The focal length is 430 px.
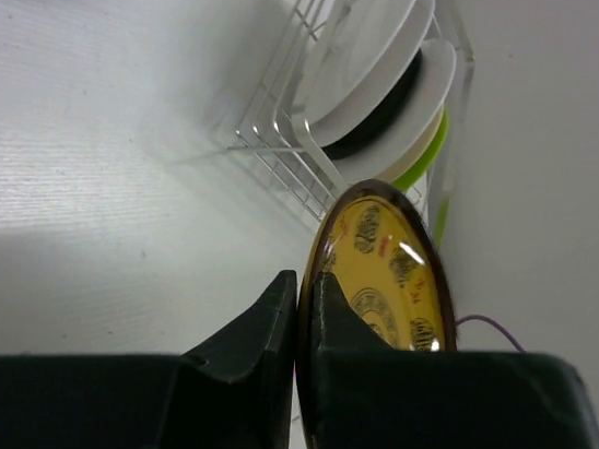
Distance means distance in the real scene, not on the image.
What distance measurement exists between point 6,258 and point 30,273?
16 mm

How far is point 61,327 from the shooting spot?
28.0 cm

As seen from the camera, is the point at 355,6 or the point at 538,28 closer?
the point at 355,6

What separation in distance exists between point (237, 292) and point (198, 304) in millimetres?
47

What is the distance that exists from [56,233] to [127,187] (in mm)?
59

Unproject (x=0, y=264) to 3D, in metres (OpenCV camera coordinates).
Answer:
(-0.174, 0.024, 0.254)

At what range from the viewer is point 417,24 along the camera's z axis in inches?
13.22

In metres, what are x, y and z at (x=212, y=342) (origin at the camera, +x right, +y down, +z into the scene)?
(-0.018, 0.024, 0.087)

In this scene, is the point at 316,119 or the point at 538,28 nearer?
the point at 316,119

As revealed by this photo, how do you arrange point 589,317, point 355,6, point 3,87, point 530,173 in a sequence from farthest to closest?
point 530,173 > point 589,317 > point 355,6 > point 3,87

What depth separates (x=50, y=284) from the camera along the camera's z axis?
27.6 cm

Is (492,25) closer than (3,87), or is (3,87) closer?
(3,87)

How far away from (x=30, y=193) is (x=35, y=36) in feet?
0.321

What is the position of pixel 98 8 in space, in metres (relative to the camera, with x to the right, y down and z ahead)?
(-0.139, -0.150, 0.305)

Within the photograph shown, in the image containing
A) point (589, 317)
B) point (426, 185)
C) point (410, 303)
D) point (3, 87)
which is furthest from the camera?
point (426, 185)

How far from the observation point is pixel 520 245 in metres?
0.698

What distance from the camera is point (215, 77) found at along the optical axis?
387mm

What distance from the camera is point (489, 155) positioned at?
731mm

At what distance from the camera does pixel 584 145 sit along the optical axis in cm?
63.4

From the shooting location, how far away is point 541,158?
2.212ft

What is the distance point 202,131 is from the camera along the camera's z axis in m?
0.375

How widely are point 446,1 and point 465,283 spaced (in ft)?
1.707

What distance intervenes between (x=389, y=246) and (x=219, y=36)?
280 millimetres
